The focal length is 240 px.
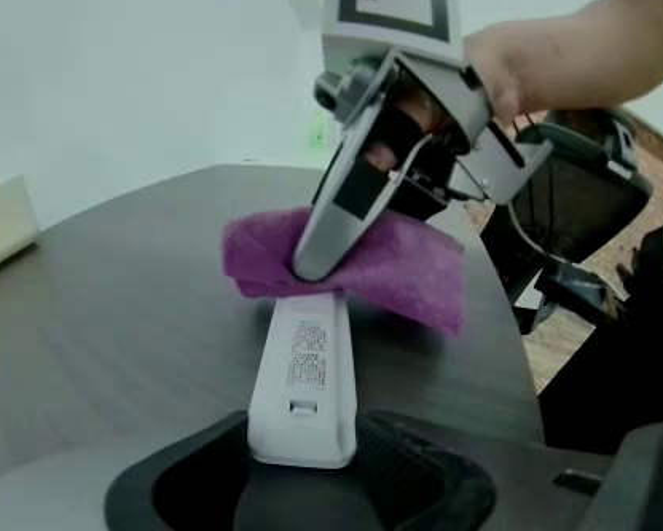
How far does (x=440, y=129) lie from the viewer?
11.6 cm

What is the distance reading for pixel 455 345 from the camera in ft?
0.520

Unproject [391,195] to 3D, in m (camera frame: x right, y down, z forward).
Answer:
(0.030, -0.035, 0.119)

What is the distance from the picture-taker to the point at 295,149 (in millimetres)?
1206

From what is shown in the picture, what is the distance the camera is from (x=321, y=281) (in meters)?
0.149

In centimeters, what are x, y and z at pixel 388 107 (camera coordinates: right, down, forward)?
(2.9, -7.7, 10.9)

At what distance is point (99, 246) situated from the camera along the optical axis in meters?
0.243

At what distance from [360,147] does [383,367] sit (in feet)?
0.400

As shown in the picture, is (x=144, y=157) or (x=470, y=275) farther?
(x=144, y=157)

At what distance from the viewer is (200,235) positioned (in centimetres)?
27.8

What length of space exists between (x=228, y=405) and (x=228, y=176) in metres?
0.622

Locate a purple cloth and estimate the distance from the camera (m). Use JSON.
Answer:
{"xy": [364, 263], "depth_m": 0.149}

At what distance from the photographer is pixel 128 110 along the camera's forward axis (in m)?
0.433

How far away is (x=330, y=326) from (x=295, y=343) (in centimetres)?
2.0

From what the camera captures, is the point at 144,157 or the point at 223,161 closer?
the point at 144,157

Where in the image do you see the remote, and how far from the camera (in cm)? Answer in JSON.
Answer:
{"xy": [303, 362], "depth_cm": 10.3}

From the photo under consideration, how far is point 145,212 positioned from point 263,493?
45.3 centimetres

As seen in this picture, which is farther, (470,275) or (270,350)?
(470,275)

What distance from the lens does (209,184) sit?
51.8cm
